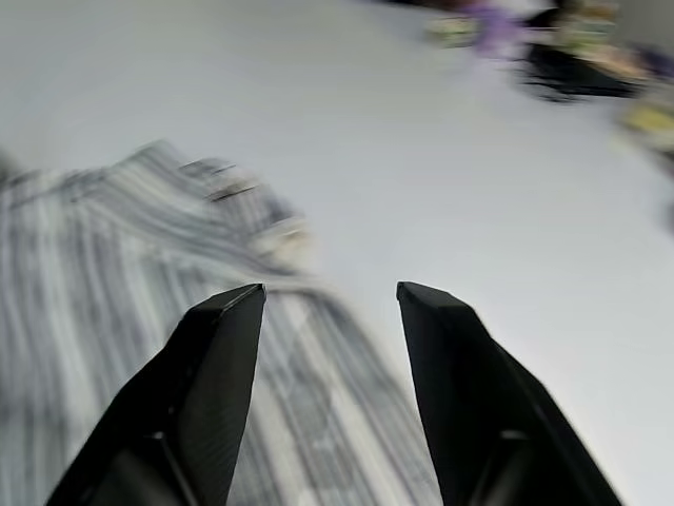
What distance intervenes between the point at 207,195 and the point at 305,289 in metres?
0.109

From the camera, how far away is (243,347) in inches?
3.36

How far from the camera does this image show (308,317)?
0.671 ft

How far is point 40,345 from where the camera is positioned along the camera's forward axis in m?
0.161

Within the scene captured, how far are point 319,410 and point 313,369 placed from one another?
2.3cm

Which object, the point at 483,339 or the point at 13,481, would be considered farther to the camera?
the point at 13,481

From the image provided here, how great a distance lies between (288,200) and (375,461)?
7.60 inches

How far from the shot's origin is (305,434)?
0.535 feet

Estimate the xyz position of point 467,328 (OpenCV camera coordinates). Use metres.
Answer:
(0.028, 0.012, 0.068)

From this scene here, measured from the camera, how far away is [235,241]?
8.93 inches

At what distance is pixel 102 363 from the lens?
16.2cm

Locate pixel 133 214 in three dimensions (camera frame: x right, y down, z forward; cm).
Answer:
(-14.0, -3.9, 22.1)

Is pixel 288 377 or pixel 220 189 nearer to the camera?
pixel 288 377

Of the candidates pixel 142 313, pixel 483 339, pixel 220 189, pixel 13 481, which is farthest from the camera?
pixel 220 189

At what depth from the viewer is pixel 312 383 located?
0.180 metres

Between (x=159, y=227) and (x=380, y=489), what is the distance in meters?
0.208

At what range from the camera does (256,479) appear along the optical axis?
14.8 cm

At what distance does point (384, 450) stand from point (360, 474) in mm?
18

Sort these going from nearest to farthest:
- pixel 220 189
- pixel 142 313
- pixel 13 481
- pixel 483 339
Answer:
1. pixel 483 339
2. pixel 13 481
3. pixel 142 313
4. pixel 220 189

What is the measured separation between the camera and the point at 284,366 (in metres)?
0.182

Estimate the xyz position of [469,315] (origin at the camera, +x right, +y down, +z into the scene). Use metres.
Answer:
(0.030, 0.010, 0.071)

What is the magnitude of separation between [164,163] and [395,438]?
257 mm

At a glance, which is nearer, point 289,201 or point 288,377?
point 288,377
